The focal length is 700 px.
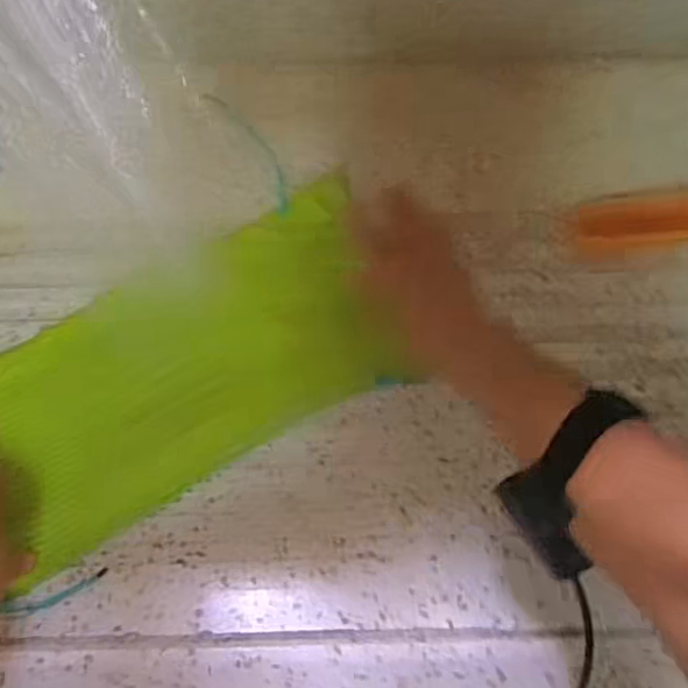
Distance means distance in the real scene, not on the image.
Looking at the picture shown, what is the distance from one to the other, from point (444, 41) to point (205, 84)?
0.213 m

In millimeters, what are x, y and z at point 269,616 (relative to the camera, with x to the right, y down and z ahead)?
(-54, 191, 478)

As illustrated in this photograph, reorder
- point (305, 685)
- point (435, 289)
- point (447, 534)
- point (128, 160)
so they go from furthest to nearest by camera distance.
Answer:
point (128, 160) > point (435, 289) > point (447, 534) > point (305, 685)

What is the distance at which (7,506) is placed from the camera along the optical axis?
471 millimetres

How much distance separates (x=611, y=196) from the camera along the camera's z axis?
2.235 feet

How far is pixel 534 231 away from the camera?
2.188ft

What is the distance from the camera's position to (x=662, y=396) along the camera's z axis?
59.6 cm

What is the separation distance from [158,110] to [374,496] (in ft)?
1.302

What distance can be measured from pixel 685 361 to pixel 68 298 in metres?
0.528

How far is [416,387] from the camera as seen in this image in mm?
570

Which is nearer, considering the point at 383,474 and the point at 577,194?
the point at 383,474

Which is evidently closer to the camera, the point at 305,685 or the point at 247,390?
the point at 305,685

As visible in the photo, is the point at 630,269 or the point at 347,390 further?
the point at 630,269

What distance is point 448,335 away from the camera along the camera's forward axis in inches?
22.77

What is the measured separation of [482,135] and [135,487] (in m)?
0.435

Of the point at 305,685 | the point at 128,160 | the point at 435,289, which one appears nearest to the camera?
the point at 305,685

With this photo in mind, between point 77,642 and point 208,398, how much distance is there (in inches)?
8.07

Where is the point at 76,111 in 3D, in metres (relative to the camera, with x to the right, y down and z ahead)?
(-0.244, -0.210, 0.608)

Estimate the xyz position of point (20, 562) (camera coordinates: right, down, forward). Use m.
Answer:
(-0.231, 0.156, 0.462)

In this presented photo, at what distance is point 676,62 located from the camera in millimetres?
677

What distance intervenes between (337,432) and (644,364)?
0.850ft

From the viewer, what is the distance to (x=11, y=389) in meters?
0.530

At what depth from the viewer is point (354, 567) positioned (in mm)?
502
